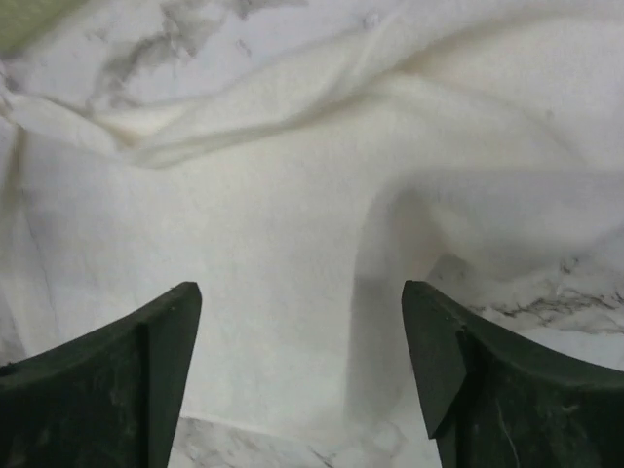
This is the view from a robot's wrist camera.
Tell me the distance from the viewpoint to point <359, 36>. -> Roughly 8.7 inches
I want to know how far point <359, 36> is from point <214, 261>. -> Roughly 6.7 inches
Identify the one closer to the camera: point <468, 52> or point <307, 406>. -> Point <468, 52>
